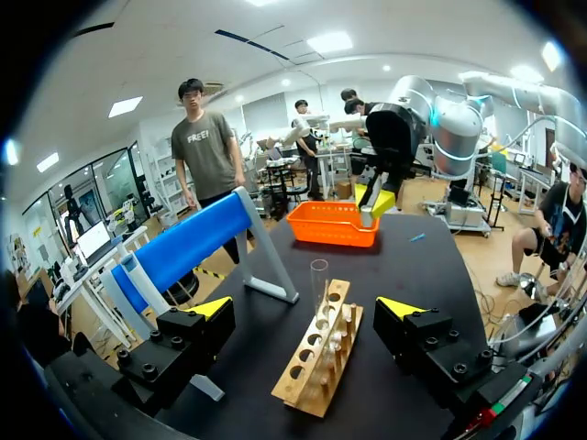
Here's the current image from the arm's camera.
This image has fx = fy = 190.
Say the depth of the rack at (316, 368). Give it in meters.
It's about 0.221 meters away.
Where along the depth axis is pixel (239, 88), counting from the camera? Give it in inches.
132.4 inches, roughly.
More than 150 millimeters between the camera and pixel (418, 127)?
yes
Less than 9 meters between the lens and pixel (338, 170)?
yes
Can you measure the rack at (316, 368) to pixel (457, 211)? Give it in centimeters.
That's roughly 217.7 centimeters.
